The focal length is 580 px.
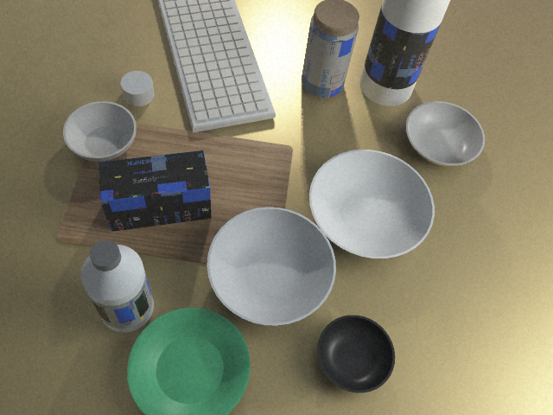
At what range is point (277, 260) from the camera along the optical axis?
773mm

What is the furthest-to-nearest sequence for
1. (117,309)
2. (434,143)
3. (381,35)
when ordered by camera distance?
(434,143) > (381,35) > (117,309)

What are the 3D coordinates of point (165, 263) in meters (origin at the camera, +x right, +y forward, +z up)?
(-0.147, 0.765, -0.074)

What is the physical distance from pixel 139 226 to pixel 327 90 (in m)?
0.36

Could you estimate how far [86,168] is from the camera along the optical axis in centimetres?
82.7

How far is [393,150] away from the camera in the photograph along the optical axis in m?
0.89

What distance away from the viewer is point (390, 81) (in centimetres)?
88.5

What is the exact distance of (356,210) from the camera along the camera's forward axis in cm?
82.4

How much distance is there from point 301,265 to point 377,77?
32.7cm

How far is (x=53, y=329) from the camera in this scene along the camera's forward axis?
709 mm

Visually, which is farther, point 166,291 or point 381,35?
point 381,35

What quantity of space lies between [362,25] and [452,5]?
186 mm

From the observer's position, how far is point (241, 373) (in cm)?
68.5

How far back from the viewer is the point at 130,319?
68.1cm

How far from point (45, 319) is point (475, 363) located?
54.2cm

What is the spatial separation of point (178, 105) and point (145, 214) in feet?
0.72

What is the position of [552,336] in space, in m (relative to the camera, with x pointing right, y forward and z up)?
(0.362, 0.755, -0.169)

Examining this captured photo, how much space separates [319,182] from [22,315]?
42.2cm

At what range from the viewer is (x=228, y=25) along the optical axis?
38.33 inches

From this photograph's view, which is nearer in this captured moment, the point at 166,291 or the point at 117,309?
the point at 117,309

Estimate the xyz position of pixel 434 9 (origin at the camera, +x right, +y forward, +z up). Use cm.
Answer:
(21.0, 76.7, 26.3)

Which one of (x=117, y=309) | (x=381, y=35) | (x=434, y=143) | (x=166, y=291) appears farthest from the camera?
(x=434, y=143)
